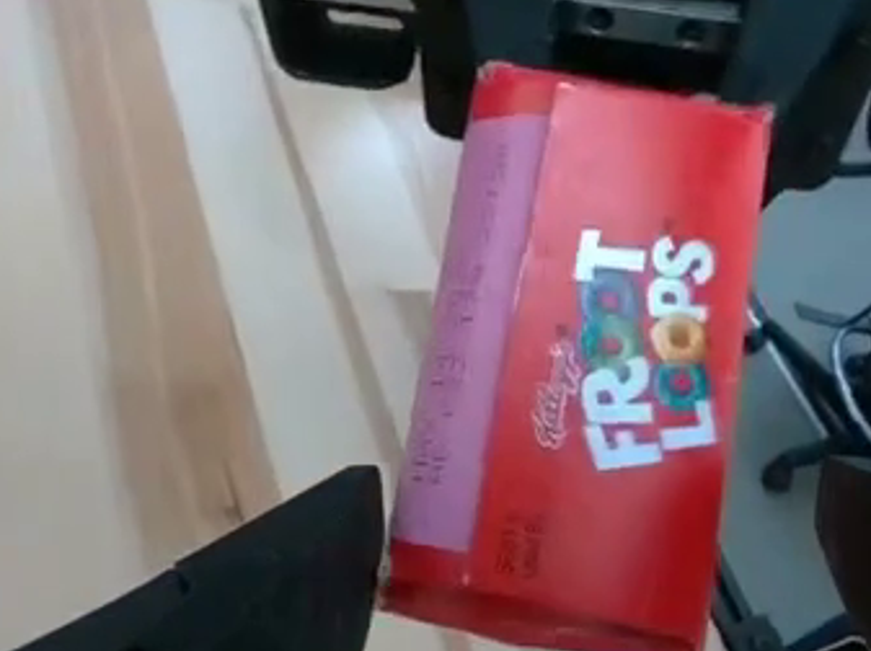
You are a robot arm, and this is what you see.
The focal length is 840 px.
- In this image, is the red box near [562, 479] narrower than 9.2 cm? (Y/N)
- Y
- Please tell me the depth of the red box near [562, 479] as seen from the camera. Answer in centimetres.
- Around 9.8 cm
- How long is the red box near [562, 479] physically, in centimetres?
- Around 7.0 cm
